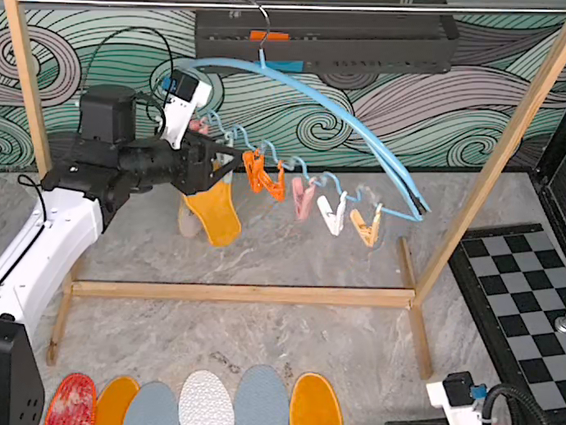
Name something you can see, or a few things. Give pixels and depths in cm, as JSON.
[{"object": "red patterned insole", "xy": [70, 409], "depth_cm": 90.6}, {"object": "beige insole", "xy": [189, 223], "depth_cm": 99.5}, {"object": "white insole", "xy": [207, 416], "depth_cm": 89.7}, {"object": "wooden clothes rack", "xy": [417, 301], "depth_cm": 100.4}, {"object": "black white chessboard", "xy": [553, 340], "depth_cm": 94.1}]
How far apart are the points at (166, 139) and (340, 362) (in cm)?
47.0
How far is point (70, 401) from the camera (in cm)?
91.2
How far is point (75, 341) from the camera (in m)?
0.990
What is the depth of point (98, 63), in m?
1.086
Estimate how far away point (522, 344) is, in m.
0.942
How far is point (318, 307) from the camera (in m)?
1.031
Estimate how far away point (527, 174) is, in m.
1.243
